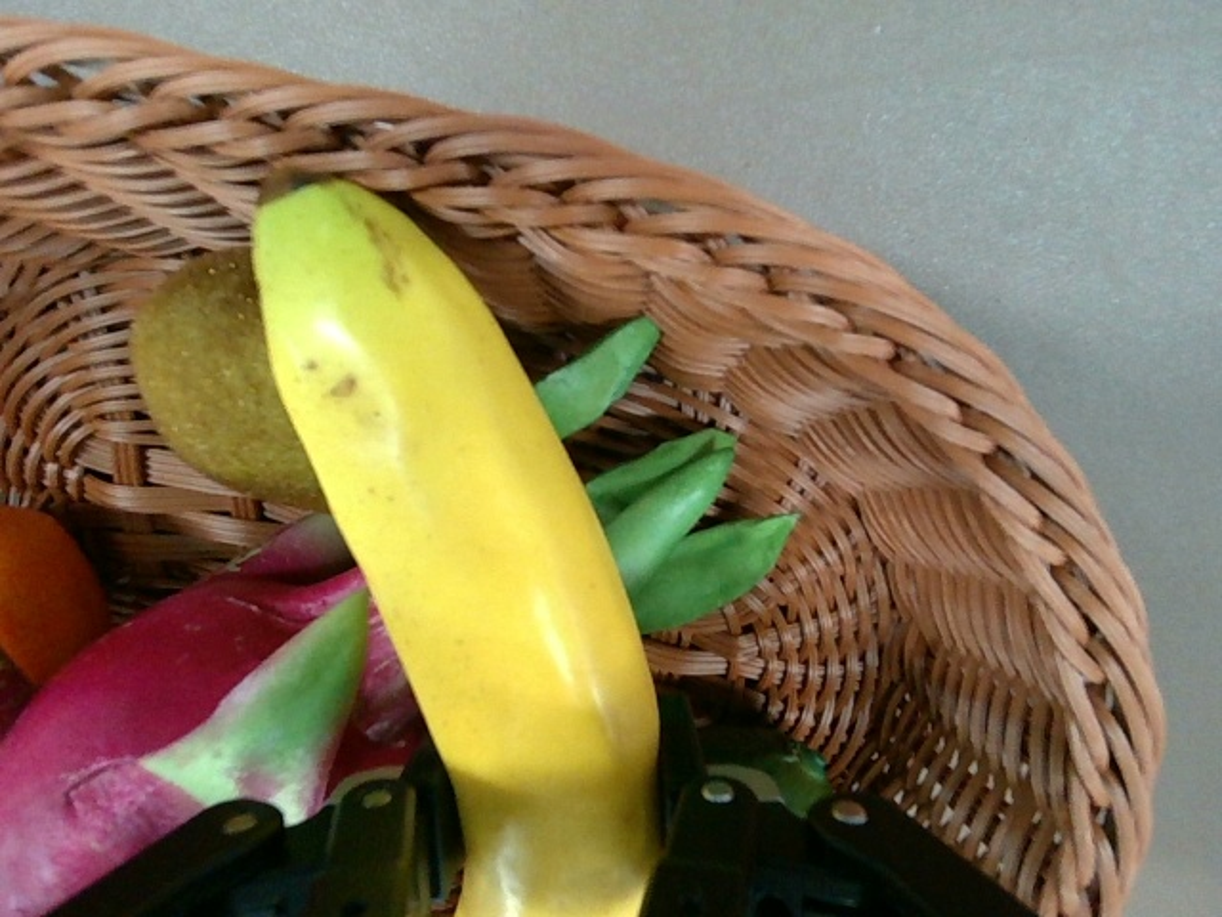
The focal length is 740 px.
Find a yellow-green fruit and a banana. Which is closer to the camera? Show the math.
Yellow-green fruit: at (201, 367), depth ≈ 13.6 cm
Banana: at (447, 476), depth ≈ 10.4 cm
Compare the depths: 10.4 < 13.6
Answer: banana
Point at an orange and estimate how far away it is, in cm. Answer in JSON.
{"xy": [52, 597], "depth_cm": 18.5}
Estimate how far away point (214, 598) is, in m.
0.164
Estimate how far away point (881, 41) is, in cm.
15.7
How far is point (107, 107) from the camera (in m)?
0.120
